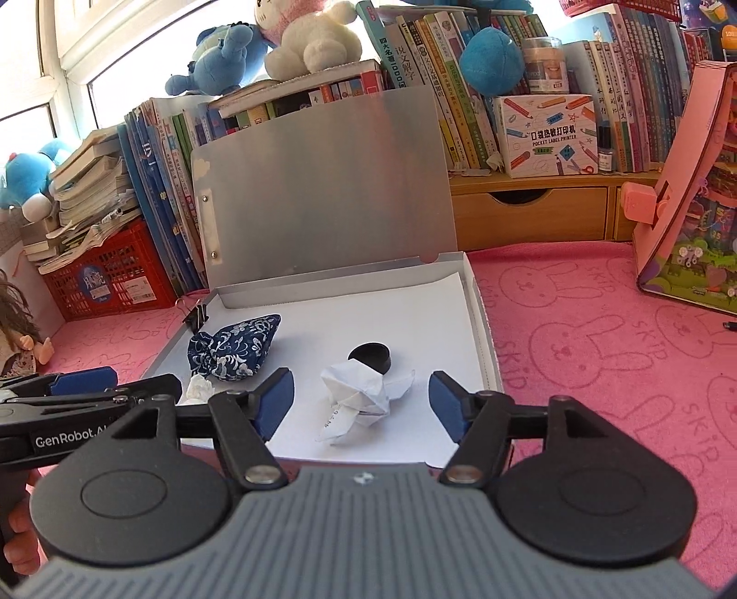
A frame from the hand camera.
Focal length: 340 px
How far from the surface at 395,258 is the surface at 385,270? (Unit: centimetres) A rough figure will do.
Around 2 cm.
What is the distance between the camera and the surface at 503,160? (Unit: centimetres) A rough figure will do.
Its depth is about 38 cm.
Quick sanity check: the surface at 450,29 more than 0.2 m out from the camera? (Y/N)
Y
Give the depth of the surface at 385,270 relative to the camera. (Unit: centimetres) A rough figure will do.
It's about 36 cm away.
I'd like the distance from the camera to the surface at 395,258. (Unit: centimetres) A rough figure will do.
37 cm from the camera.
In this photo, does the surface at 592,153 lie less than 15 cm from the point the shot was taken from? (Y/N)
N
